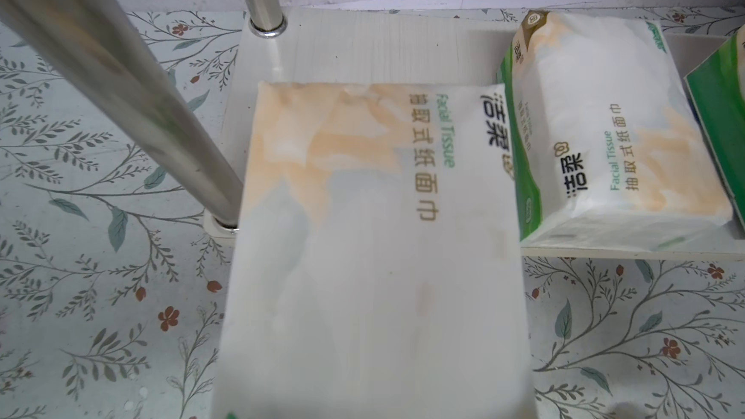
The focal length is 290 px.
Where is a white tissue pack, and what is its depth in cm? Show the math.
Pixel: (373, 263)
Opposite edges: (227, 296), (523, 296)
Apparent size = 523 - 227 = 296 px
Physical size ≈ 7.1 cm
Distance from the camera = focal length × physical size / apparent size = 290 × 7.1 / 296 = 7.0 cm
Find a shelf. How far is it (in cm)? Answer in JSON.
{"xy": [368, 45], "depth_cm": 22.8}
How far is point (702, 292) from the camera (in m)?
0.249
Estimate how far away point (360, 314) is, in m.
0.067
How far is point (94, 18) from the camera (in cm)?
7.9
